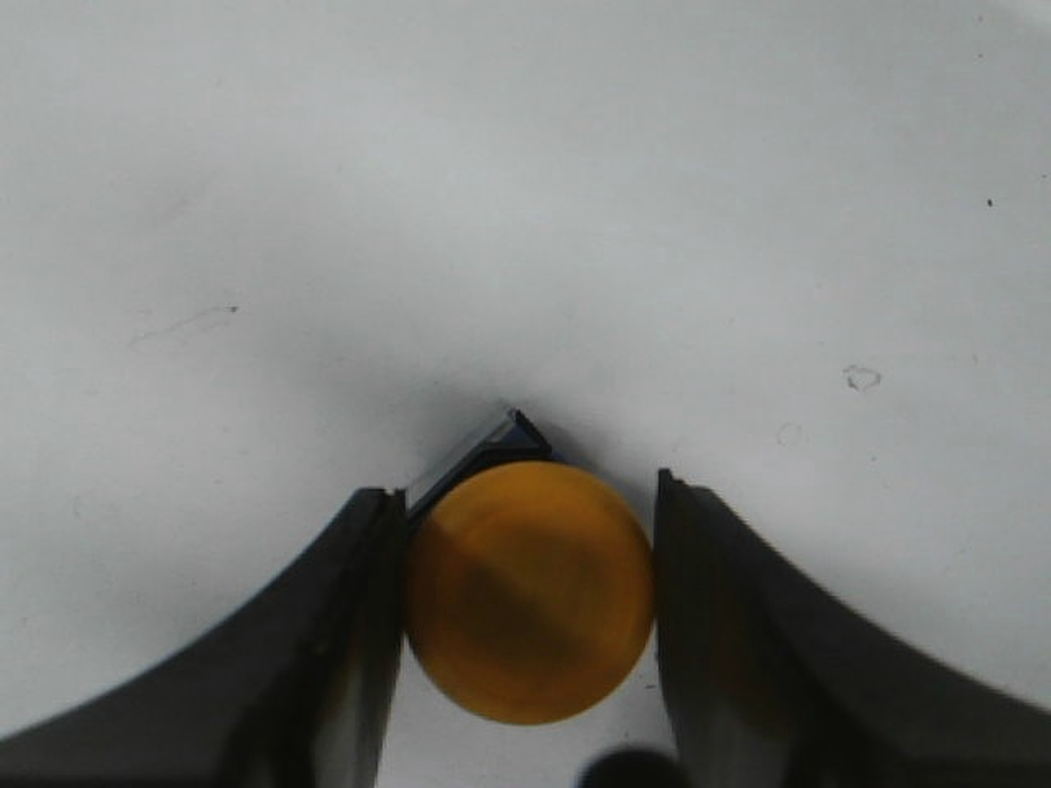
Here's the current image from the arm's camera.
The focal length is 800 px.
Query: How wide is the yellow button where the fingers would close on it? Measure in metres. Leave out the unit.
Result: 0.036
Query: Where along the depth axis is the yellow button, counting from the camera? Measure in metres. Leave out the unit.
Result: 0.116
